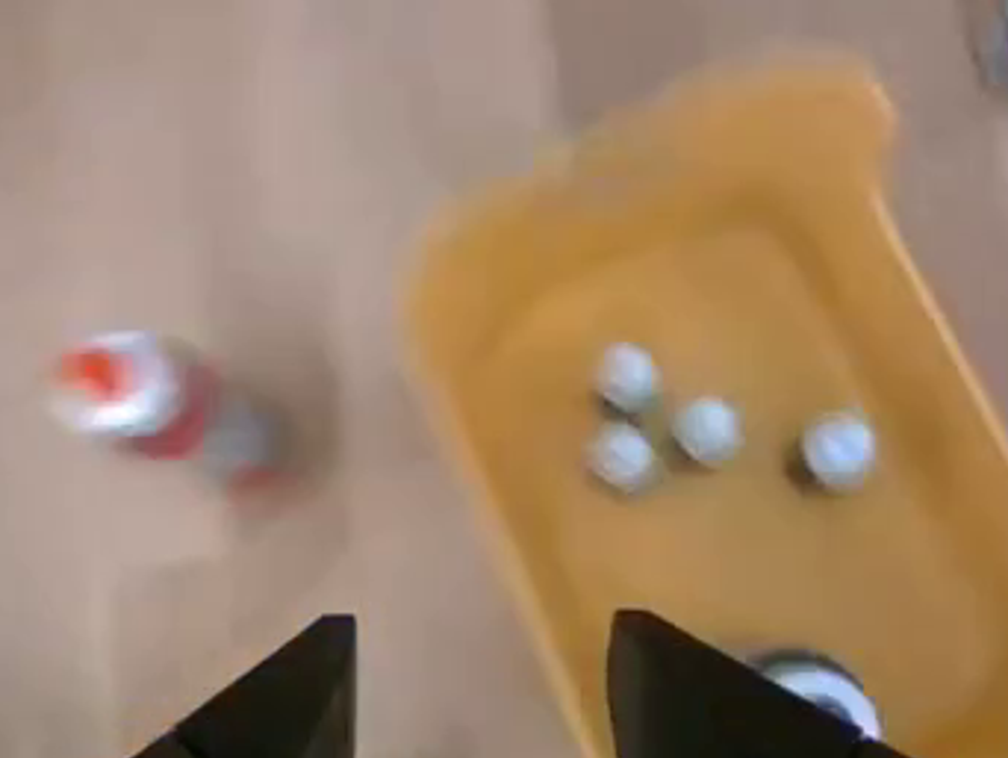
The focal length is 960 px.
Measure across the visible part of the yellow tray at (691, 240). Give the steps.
Real span ~ 14.3 cm
Edge pixels: (538, 645), (980, 396)
Span in the image = sqrt((980 - 538)**2 + (645 - 396)**2) = 507 px
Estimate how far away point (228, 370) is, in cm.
35.6
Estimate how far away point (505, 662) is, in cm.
32.5
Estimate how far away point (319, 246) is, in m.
0.358
